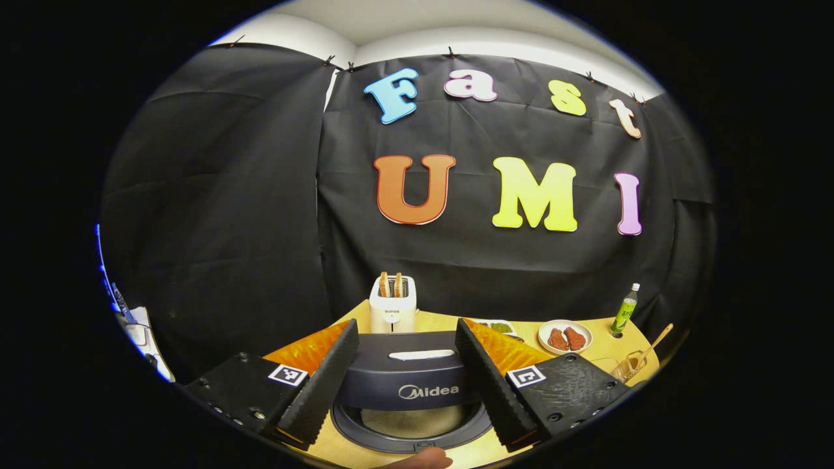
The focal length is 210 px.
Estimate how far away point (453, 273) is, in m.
0.746
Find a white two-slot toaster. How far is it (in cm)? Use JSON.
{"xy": [392, 306], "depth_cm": 46.4}
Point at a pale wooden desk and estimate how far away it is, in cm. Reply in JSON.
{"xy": [449, 322], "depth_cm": 63.2}
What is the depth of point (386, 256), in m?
0.796
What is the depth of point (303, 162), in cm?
71.3
